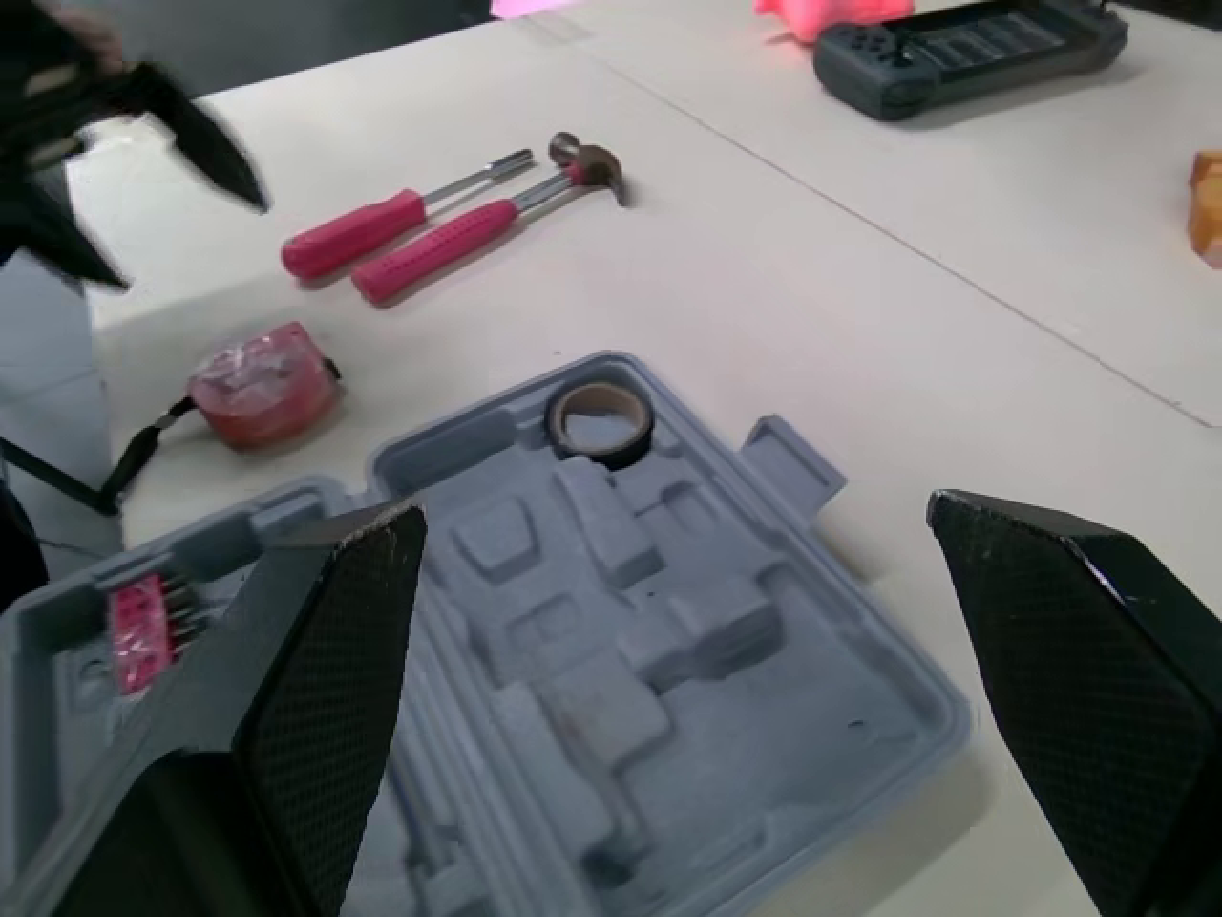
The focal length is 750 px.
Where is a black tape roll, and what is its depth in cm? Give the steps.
Location: (592, 396)
Edges: (546, 410), (650, 435)
Size in pixels = √((650 − 546)² + (435 − 410)²) = 107 px
Actual size ≈ 4.4 cm
Depth = focal length × actual size / size in pixels = 750 × 4.4 / 107 = 30.8 cm
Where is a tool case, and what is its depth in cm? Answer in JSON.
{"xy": [659, 705], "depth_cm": 21.9}
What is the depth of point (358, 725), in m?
0.075
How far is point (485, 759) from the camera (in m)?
0.206
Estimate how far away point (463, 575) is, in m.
0.258
